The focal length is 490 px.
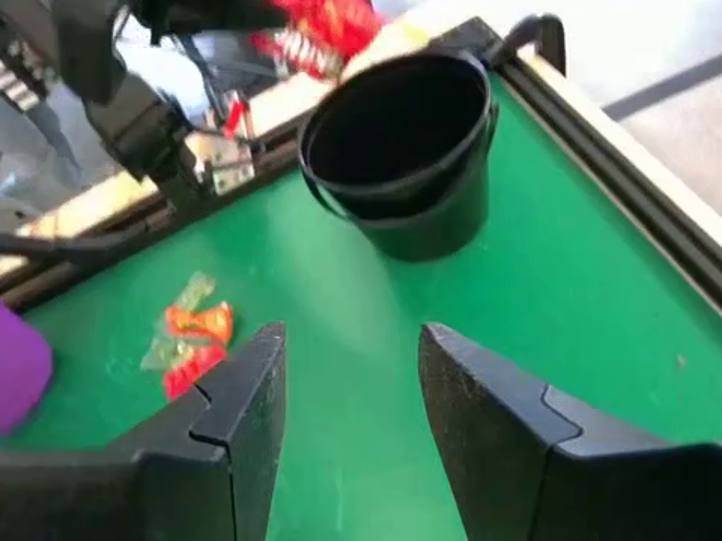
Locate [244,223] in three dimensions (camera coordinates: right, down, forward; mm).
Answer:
(-131, -53, 539)

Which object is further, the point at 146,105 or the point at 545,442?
the point at 146,105

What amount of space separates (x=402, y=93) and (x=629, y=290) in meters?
0.235

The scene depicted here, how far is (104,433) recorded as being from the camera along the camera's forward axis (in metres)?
0.442

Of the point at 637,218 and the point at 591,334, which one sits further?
the point at 637,218

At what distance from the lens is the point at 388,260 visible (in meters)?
0.441

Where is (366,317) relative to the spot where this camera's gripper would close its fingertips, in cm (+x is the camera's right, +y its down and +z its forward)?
(0.2, 2.2, 30.6)

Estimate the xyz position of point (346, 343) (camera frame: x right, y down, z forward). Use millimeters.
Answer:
(-13, 60, 409)

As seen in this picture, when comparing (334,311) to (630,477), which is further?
(334,311)

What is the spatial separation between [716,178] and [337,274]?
1246mm

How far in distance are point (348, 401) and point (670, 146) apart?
1374 mm

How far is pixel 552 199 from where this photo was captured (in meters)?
0.419

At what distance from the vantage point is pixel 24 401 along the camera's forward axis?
0.470m

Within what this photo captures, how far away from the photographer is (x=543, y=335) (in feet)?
1.173

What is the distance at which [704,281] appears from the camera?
33.7 centimetres

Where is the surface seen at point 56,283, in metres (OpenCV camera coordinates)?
(-0.382, 0.016, 0.582)

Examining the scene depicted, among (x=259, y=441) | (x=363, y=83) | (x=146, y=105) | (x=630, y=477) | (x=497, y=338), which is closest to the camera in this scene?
(x=630, y=477)

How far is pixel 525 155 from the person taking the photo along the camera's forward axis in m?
0.454

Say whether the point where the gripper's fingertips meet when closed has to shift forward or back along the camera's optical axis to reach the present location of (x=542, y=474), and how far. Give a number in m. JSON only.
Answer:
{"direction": "back", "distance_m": 0.047}

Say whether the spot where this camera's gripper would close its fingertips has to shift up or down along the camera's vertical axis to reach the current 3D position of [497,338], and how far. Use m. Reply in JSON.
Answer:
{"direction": "down", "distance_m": 0.032}

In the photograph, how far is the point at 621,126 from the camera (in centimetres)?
147.4

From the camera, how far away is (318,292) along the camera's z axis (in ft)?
1.474

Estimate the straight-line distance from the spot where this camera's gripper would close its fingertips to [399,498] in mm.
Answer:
257

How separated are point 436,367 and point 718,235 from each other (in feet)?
1.090

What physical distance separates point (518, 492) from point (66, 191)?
2.746 meters

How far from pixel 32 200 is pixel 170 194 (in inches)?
96.07

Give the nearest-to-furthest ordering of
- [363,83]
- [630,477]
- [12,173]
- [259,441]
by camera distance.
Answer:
1. [630,477]
2. [259,441]
3. [363,83]
4. [12,173]
